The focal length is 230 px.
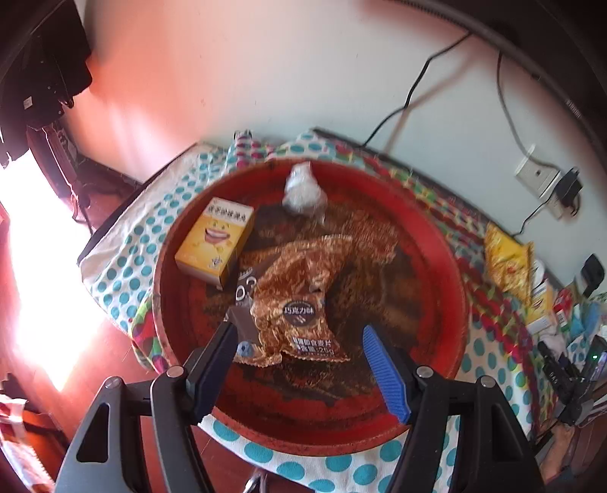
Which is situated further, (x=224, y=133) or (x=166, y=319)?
(x=224, y=133)

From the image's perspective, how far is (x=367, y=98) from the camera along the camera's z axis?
1.132 feet

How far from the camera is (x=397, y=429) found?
139 mm

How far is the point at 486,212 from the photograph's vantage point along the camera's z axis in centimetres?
38.5

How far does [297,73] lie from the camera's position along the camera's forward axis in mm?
354

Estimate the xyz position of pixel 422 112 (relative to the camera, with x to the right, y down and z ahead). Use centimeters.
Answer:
(22.2, -27.1, 31.5)

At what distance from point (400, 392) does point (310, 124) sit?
1.665ft

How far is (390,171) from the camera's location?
379mm

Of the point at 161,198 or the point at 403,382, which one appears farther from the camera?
the point at 161,198

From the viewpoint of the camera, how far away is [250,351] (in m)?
0.152

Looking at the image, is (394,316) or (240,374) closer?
(240,374)

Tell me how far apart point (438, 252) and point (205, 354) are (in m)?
0.284

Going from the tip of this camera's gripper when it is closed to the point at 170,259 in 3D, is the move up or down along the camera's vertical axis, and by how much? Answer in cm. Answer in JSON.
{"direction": "up", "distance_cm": 3.7}

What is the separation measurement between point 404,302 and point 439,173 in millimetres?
316

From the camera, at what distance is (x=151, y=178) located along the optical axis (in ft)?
1.645

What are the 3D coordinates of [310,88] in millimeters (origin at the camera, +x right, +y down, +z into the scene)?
(21, -348, 375)

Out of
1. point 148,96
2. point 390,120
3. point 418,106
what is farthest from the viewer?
point 148,96

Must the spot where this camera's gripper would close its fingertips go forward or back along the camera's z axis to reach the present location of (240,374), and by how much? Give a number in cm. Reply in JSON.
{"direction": "forward", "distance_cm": 5.4}

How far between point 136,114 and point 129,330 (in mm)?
820

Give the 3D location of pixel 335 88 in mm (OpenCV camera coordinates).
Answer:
(68, -334, 355)

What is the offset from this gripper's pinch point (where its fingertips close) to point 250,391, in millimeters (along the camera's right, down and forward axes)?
(-42, 79, 47)

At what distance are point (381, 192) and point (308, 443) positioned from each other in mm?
304

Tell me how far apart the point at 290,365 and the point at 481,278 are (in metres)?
0.316

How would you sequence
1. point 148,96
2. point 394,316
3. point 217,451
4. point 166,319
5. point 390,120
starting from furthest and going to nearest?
point 148,96 > point 217,451 > point 390,120 > point 394,316 > point 166,319

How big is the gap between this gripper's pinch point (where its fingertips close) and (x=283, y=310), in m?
0.019

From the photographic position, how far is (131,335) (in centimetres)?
19.2

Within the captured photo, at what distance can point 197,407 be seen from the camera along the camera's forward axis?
0.199 feet
